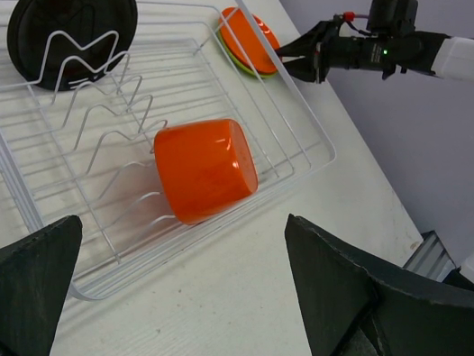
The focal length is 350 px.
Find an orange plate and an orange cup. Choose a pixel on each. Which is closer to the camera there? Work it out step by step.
Orange plate: pixel (238, 22), depth ≈ 69.9 cm
Orange cup: pixel (205, 168), depth ≈ 34.1 cm
Comparison: 34.1 < 69.9
Answer: orange cup
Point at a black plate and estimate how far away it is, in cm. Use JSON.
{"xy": [83, 1], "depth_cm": 35.4}
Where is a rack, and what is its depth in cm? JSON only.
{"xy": [71, 152], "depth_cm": 40.0}
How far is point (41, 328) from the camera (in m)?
0.11
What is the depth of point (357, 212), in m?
0.68
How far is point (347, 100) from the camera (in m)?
0.86
